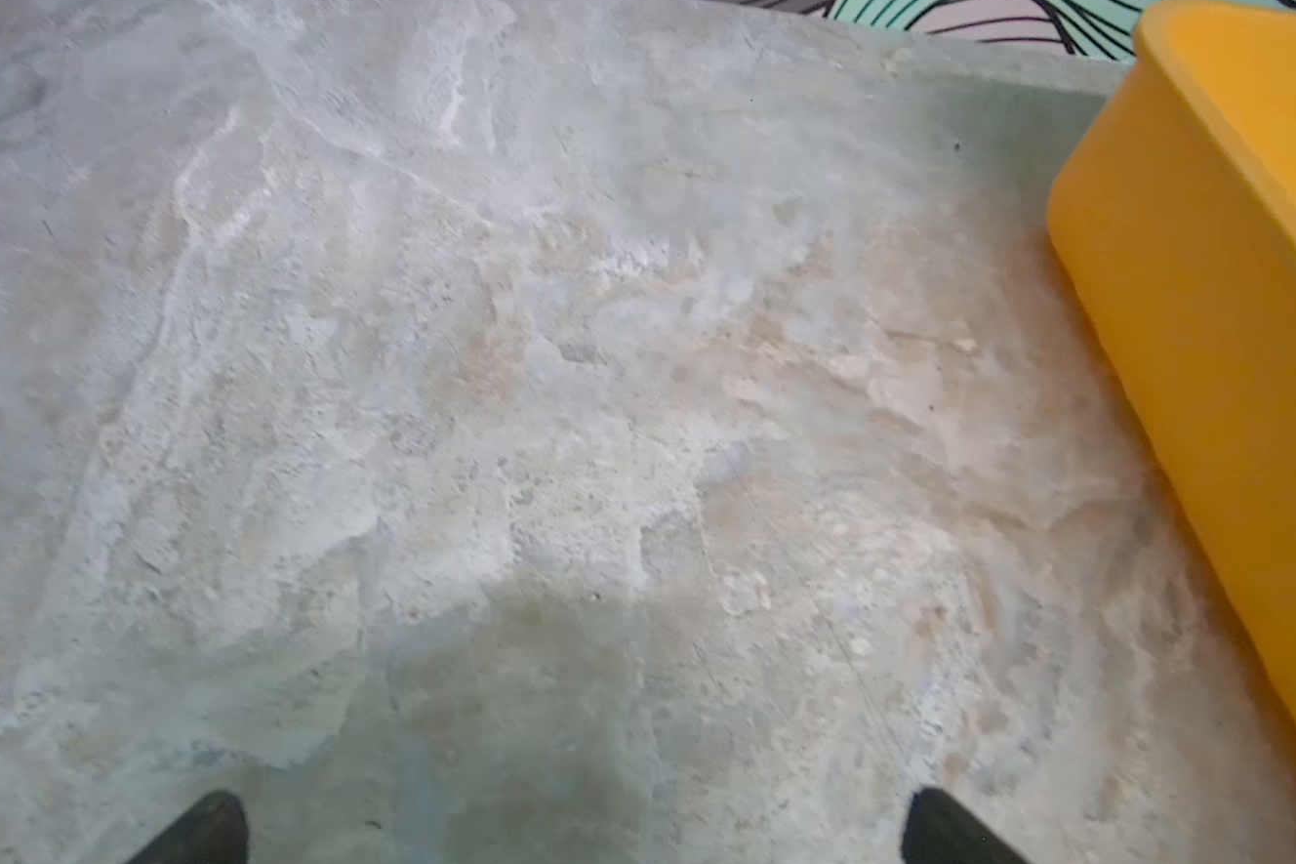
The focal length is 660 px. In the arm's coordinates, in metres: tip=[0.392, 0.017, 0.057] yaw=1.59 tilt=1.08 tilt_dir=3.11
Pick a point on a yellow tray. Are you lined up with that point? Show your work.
Yellow tray: at (1282, 354)
Where the gripper would land, going straight down: (549, 849)
Gap right in the picture ≈ 0.177 m
Gap up in the picture ≈ 0.098 m
Picture right, in the arm's axes = (cos(yaw), sin(yaw)) = (cos(1.59), sin(1.59)) = (-0.019, 1.000)
Picture up, in the arm's axes = (-sin(yaw), cos(yaw)) = (-1.000, -0.019)
Move = gap right × picture right + gap up × picture up = 0.177 × (-0.019, 1.000) + 0.098 × (-1.000, -0.019) = (-0.101, 0.175) m
Goal = tip + move = (0.392, 0.017) + (-0.101, 0.175) = (0.291, 0.192) m
Distance to move = √((-0.101)² + 0.175²) = 0.202 m
Lined up (within 0.02 m)? 0.202 ≥ 0.02, so no
